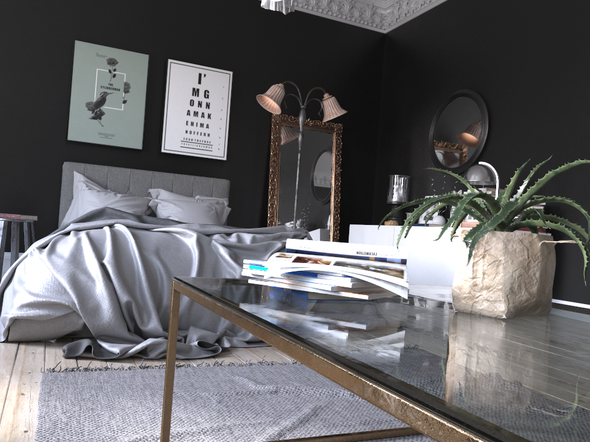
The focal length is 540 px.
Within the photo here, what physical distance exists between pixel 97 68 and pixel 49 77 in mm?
491

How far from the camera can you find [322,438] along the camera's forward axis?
1.82m

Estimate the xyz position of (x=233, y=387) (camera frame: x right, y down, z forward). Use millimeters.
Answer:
(-276, 755, 2415)

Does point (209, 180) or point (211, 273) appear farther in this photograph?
point (209, 180)

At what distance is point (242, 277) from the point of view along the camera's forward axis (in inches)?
137

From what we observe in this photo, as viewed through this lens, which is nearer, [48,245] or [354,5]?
[48,245]

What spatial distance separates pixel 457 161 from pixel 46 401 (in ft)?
15.7

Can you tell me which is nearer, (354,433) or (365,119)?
(354,433)

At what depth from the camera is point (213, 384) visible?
244 cm

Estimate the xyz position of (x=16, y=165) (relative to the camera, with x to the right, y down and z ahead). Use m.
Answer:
(-2.84, -0.57, 5.47)

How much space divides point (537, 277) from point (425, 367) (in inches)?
24.7

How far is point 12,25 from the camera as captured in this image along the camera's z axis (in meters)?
5.45

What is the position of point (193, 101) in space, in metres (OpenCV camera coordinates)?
(-1.17, -1.37, 6.18)

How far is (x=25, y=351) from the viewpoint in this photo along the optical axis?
9.30 feet

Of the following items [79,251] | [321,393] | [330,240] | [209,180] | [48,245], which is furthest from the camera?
[330,240]

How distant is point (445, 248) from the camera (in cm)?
490

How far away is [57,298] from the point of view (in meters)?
2.98

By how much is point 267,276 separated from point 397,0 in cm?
663

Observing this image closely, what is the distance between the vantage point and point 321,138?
271 inches

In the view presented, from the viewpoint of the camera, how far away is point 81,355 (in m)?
2.76

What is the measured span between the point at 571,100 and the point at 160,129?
4149 millimetres

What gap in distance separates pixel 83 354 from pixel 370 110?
5.40 metres

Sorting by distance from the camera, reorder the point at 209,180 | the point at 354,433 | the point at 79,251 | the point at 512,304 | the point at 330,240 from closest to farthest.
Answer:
the point at 512,304 < the point at 354,433 < the point at 79,251 < the point at 209,180 < the point at 330,240
